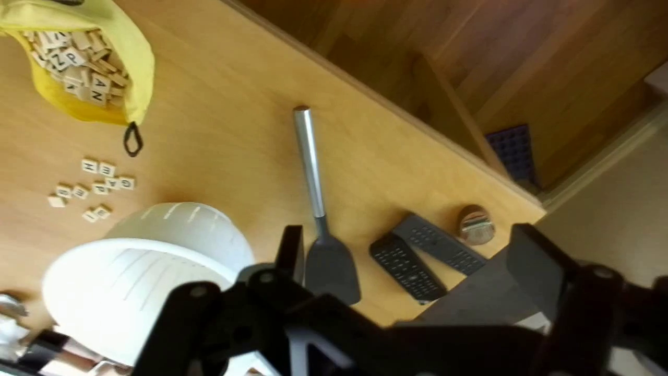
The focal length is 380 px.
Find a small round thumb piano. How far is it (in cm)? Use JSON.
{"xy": [476, 225], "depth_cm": 57.4}
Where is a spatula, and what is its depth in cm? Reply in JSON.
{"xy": [312, 162], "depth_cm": 50.6}
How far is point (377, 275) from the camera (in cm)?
66.4
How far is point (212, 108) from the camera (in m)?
0.485
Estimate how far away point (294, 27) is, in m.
1.167
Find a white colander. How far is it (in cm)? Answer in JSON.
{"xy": [141, 298], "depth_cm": 57.8}
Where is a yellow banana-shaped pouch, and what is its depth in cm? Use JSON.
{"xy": [143, 68], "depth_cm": 41.9}
